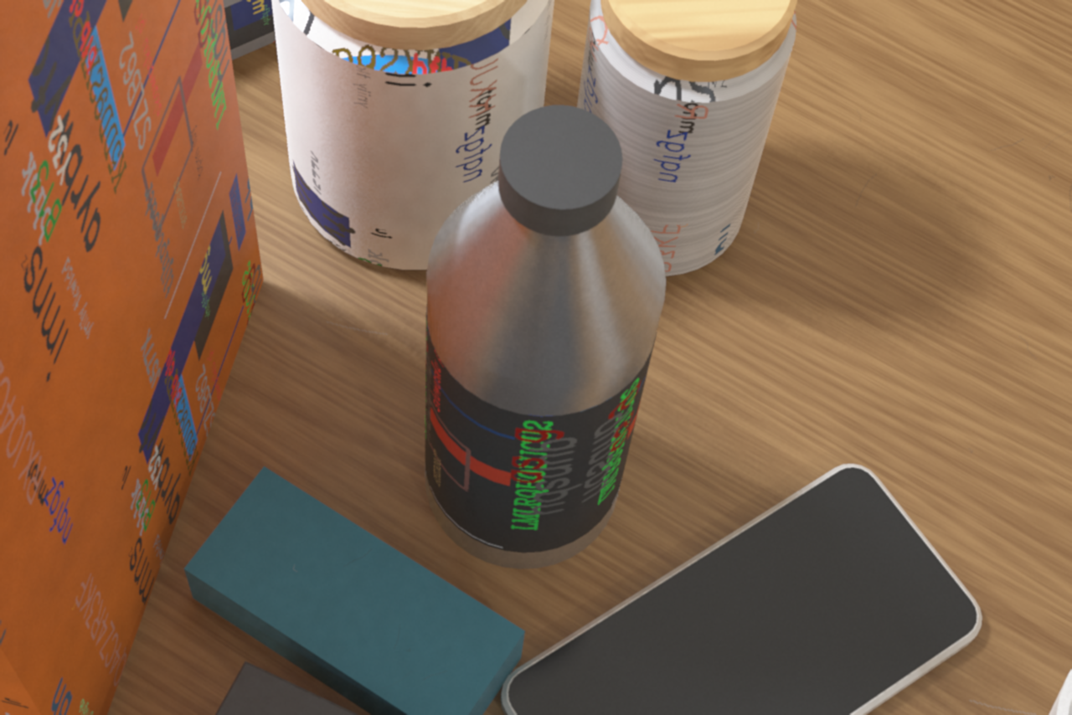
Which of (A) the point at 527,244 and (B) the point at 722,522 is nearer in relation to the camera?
(A) the point at 527,244

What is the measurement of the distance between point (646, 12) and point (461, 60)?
57 mm

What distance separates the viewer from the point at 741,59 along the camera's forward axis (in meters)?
0.574

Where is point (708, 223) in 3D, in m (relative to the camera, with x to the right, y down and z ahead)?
(0.058, -0.045, 0.656)

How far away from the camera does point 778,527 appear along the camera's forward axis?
25.16 inches

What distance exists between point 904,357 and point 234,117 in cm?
25.0

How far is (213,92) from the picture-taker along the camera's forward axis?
21.70 inches

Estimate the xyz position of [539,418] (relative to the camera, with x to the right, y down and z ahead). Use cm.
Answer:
(0.1, 1.7, 53.2)

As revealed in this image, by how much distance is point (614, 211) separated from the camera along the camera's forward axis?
49.7 cm

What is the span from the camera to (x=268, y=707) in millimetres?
568

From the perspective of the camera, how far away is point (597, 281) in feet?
1.632

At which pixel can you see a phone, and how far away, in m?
[770, 619], 0.624 m

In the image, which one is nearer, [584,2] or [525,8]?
[525,8]

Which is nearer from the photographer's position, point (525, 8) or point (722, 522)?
point (525, 8)

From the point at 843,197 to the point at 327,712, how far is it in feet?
0.901

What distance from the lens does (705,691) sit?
2.010 feet

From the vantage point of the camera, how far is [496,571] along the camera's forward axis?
2.085ft

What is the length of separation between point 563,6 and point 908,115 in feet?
0.447
